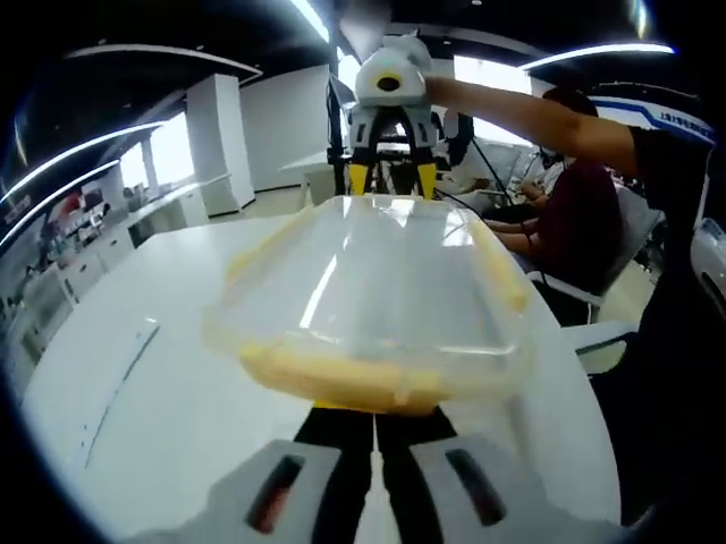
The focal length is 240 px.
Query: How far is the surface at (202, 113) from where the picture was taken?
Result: The camera is 269.7 cm from the surface at (202, 113).
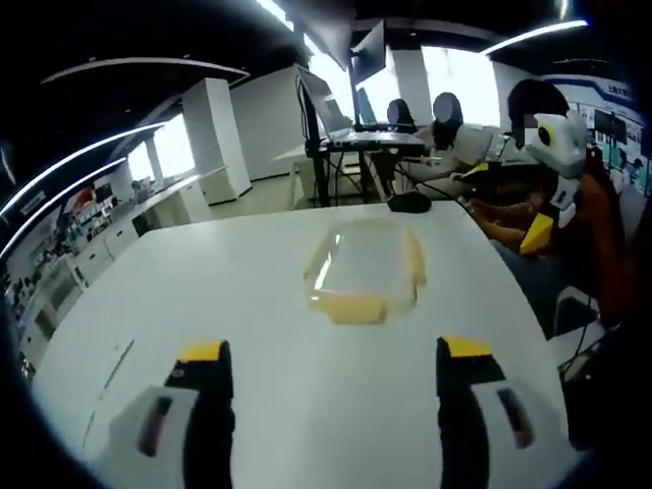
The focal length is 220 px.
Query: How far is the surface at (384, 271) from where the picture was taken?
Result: The camera is 28.4 cm from the surface at (384, 271).
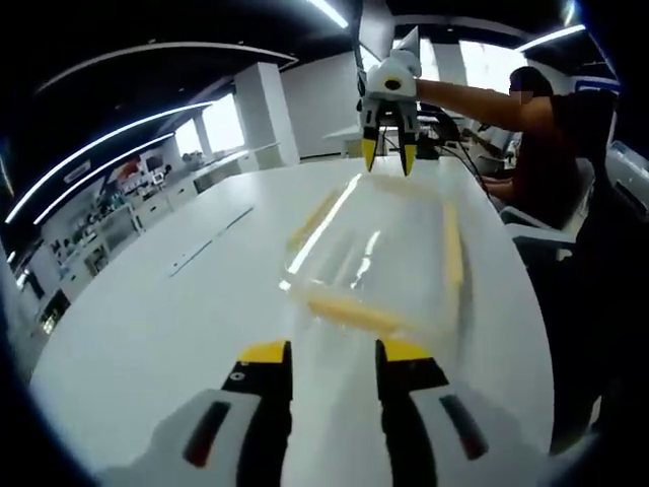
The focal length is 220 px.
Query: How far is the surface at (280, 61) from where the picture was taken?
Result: The camera is 354.7 cm from the surface at (280, 61).
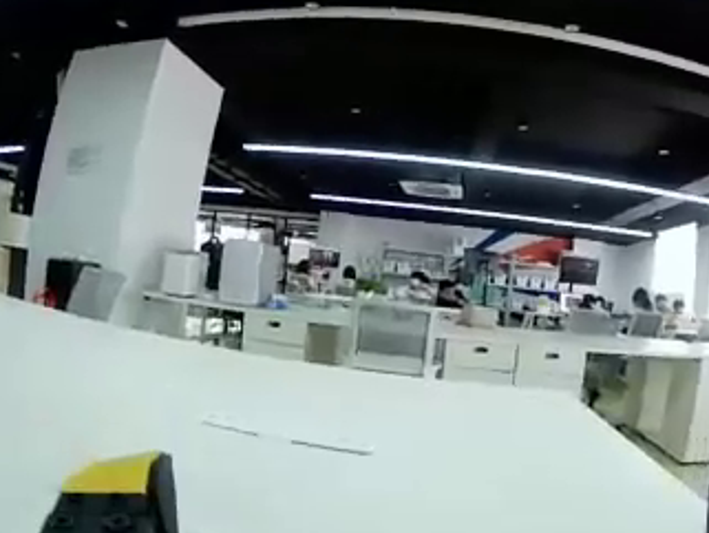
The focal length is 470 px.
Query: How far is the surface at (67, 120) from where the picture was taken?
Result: The camera is 315.0 cm from the surface at (67, 120).
